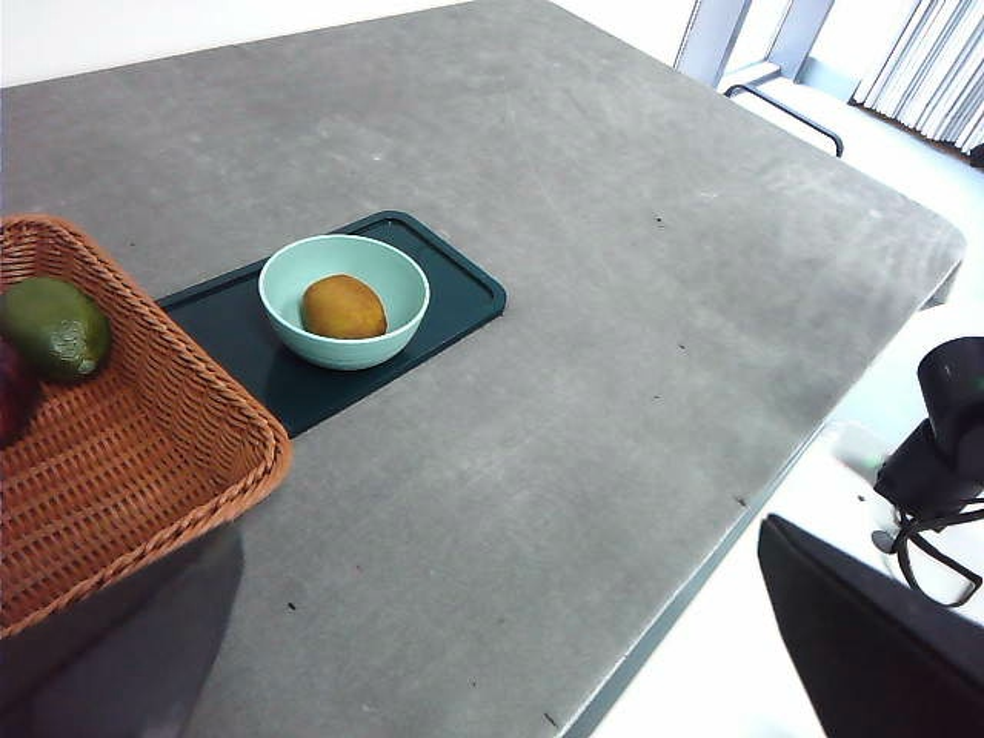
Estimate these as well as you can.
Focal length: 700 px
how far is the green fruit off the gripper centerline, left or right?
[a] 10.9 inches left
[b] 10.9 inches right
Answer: a
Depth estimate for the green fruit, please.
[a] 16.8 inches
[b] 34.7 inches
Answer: a
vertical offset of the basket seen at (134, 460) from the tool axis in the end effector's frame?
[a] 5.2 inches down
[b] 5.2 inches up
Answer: a
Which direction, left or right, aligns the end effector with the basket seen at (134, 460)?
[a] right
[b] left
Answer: b
